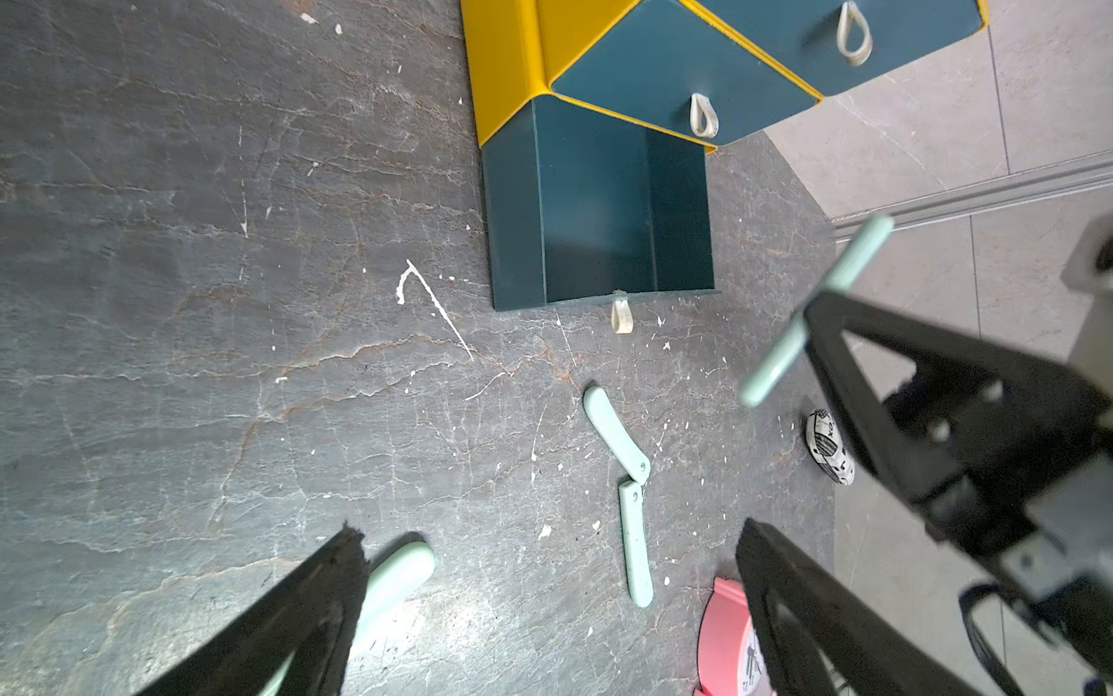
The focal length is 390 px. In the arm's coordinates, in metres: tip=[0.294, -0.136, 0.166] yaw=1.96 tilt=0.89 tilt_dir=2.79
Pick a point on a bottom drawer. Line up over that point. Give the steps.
Bottom drawer: pixel (593, 184)
Spot straight below the gripper: (376, 467)
Offset right in the picture ≈ 0.154 m
Offset up in the picture ≈ 0.197 m
Picture right, in the arm's axes = (cos(yaw), sin(yaw)) = (cos(1.96), sin(1.96)) = (-0.379, 0.925)
Picture up, in the arm's axes = (-sin(yaw), cos(yaw)) = (-0.925, -0.379)
Move = offset right × picture right + offset up × picture up = 0.154 × (-0.379, 0.925) + 0.197 × (-0.925, -0.379) = (-0.241, 0.068) m
New position = tip + move = (0.294, -0.136) + (-0.241, 0.068) = (0.053, -0.068) m
Distance to move = √((-0.241)² + 0.068²) = 0.250 m
Lined up before the move (within 0.02 m)? 0.250 ≥ 0.02, so no
